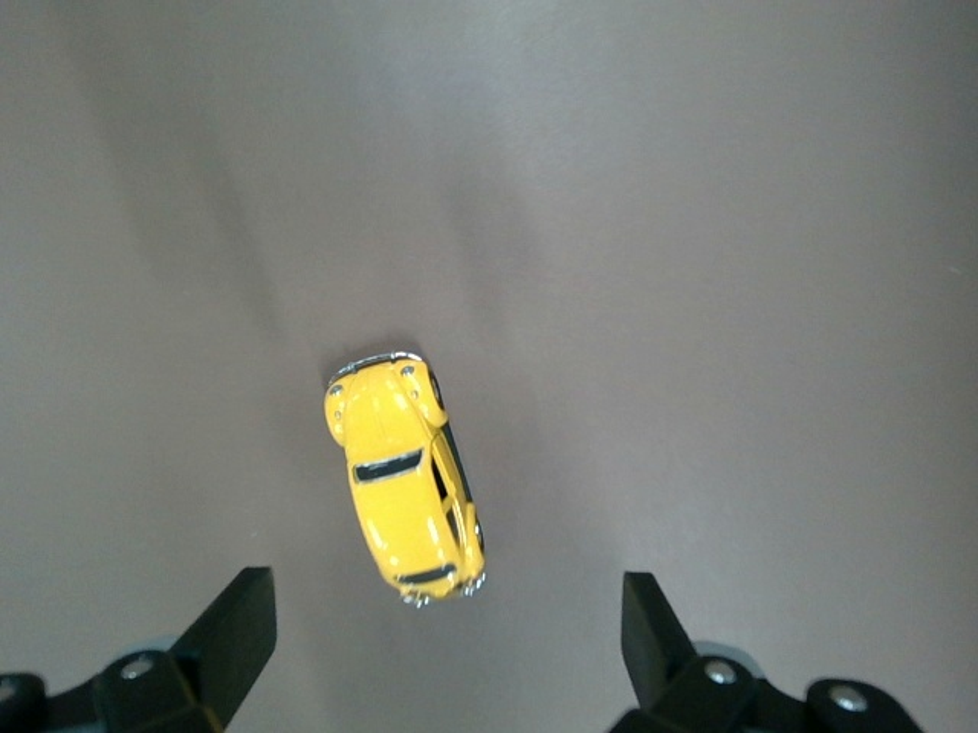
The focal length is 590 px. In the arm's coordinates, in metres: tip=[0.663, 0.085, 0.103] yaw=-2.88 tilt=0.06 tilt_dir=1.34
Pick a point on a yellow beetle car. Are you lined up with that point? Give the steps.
Yellow beetle car: at (407, 483)
Where the gripper would land: (472, 463)
Error right in the image ≈ -0.024 m
Error up in the image ≈ 0.004 m
Image right, in the arm's axes = (cos(yaw), sin(yaw)) = (cos(-2.88), sin(-2.88)) = (-0.966, -0.259)
Image up, in the arm's axes = (-sin(yaw), cos(yaw)) = (0.259, -0.966)
Move = error right × image right + error up × image up = -0.024 × (-0.966, -0.259) + 0.004 × (0.259, -0.966) = (0.024, 0.002) m
Goal = tip + move = (0.663, 0.085) + (0.024, 0.002) = (0.687, 0.087) m
Distance to move = √(0.024² + 0.002²) = 0.024 m
Lined up (within 0.02 m)? 0.024 ≥ 0.02, so no
